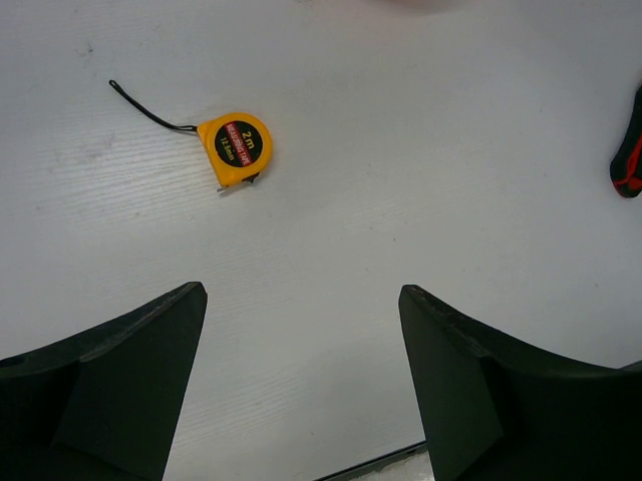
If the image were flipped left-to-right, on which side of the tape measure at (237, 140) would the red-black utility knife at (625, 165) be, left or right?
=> Left.
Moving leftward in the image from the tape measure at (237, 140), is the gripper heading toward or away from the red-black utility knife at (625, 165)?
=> Away from.
